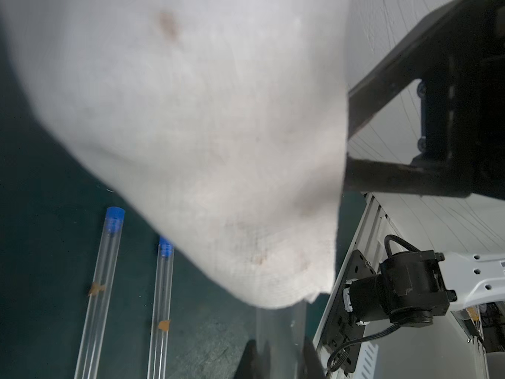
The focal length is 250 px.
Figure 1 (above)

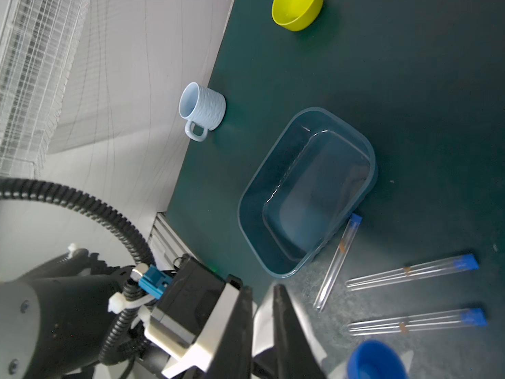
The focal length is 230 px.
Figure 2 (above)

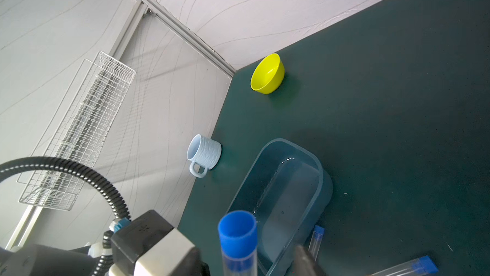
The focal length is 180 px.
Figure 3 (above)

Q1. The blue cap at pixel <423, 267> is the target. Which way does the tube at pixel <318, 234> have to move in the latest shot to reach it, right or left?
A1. Right

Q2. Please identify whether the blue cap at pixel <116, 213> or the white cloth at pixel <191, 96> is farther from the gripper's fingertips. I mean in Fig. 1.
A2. The blue cap

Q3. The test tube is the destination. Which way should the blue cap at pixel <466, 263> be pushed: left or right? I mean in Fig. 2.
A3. Left

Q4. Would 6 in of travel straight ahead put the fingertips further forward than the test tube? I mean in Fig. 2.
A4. No

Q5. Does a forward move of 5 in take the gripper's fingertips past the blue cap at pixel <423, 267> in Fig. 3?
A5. Yes

